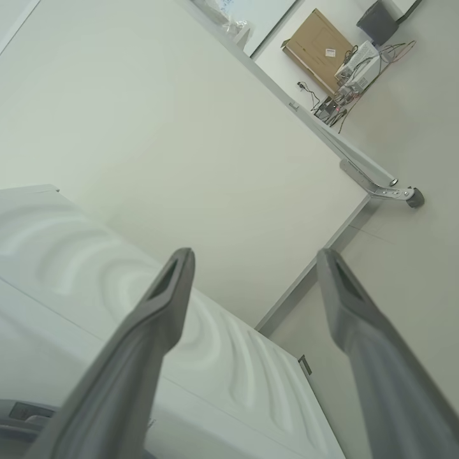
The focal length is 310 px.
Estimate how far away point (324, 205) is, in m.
1.06
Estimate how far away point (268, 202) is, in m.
1.03
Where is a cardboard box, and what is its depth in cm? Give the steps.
Location: (319, 45)
Opposite edges: (305, 71), (341, 34)
Apparent span = √((341 - 305)² + (71 - 34)²) = 52 px
Real span ≈ 44.0 cm
Depth = focal length · real span / apparent span = 310 · 44.0 / 52 = 262.3 cm
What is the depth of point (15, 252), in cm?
45.4
